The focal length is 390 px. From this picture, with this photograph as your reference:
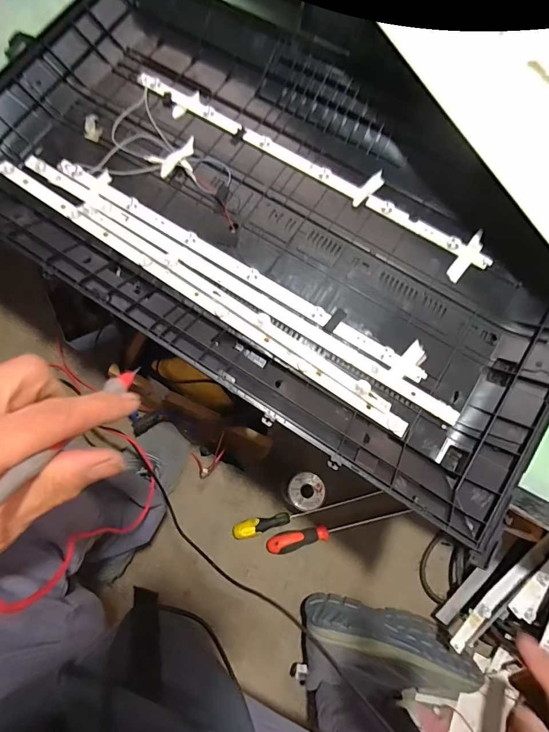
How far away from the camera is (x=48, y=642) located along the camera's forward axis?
0.27m

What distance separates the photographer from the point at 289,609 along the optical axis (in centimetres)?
63.4

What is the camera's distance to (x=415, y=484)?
0.38 m

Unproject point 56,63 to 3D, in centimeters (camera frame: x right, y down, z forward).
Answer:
(-28.3, -39.0, 48.3)

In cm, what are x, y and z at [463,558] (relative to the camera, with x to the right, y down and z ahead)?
(31.4, 32.6, 68.9)

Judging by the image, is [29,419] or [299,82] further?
[299,82]

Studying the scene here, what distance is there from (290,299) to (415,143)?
9.58 inches

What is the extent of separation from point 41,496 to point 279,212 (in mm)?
401

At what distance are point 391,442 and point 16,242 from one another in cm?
44.2

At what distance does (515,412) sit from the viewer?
0.41 m

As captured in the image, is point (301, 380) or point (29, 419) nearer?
point (29, 419)

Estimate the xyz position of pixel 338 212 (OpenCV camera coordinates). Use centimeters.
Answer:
(7.3, -18.1, 47.3)

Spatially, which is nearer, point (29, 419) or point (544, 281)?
point (29, 419)

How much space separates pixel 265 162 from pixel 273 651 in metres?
0.74

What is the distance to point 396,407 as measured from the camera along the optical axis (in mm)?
421

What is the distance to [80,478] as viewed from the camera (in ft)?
0.56

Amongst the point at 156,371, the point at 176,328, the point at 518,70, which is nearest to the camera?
the point at 176,328

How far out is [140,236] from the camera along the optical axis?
44.5 cm

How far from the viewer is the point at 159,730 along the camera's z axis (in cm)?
28.3

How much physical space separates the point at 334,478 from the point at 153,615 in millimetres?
373

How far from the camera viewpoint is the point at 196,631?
428 millimetres

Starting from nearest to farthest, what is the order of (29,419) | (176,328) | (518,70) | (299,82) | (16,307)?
1. (29,419)
2. (176,328)
3. (518,70)
4. (299,82)
5. (16,307)

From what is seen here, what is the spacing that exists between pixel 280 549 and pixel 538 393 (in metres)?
0.43
